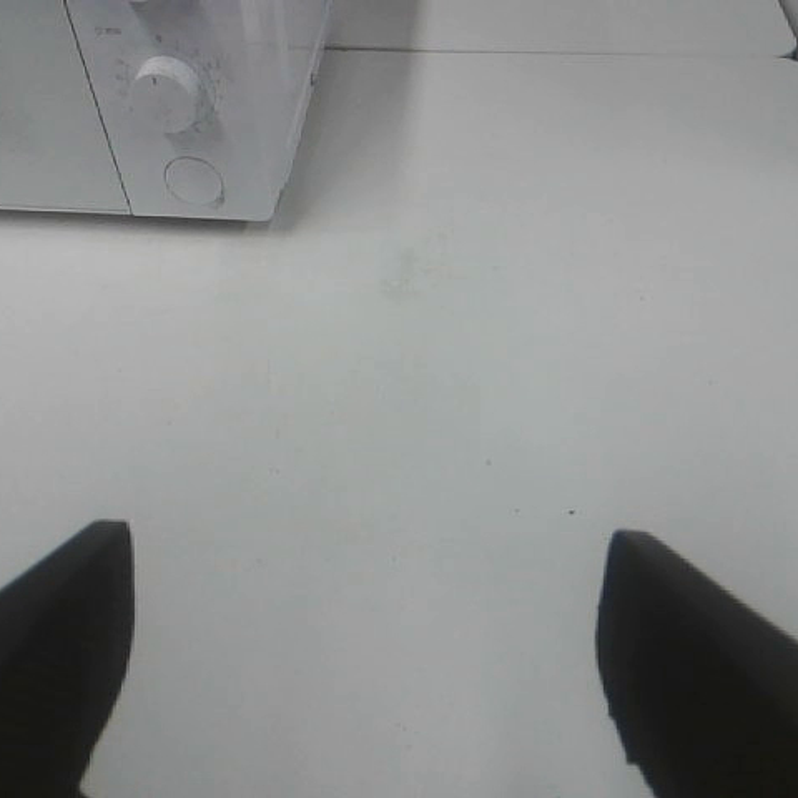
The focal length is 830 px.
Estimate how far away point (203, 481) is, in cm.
42.2
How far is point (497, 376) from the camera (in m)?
0.461
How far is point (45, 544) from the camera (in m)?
0.402
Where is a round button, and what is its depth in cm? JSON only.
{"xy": [195, 182], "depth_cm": 51.1}
